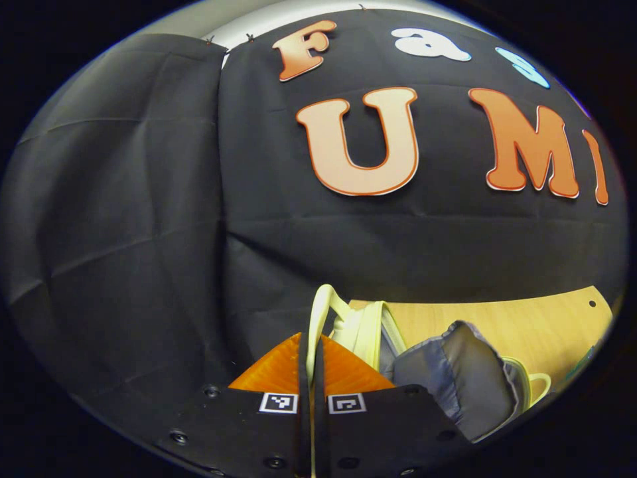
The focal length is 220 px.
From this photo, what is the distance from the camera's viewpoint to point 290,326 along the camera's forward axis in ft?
2.439

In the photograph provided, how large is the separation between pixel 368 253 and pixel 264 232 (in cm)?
34.5

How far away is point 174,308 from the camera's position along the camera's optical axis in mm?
507

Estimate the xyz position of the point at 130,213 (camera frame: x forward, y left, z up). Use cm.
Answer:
(38.7, 48.6, 8.0)

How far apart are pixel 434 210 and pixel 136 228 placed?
0.782 metres

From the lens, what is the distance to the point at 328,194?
58.3 cm

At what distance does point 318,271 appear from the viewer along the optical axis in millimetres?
693

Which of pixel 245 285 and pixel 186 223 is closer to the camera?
pixel 186 223

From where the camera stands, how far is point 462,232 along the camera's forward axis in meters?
0.478

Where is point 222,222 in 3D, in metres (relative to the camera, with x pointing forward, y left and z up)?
(0.702, 0.341, 0.067)

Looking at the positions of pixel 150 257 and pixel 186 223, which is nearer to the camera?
pixel 150 257

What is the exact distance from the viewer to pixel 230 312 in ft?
2.357

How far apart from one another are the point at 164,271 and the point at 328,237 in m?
0.504

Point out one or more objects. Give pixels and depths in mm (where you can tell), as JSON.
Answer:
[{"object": "suitcase lid", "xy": [365, 326]}, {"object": "wooden table", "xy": [484, 318], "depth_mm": 458}]

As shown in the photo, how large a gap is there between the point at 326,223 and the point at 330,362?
21.01 inches

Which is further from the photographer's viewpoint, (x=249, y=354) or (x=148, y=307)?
(x=249, y=354)

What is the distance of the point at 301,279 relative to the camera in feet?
2.435

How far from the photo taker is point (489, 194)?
0.409 m
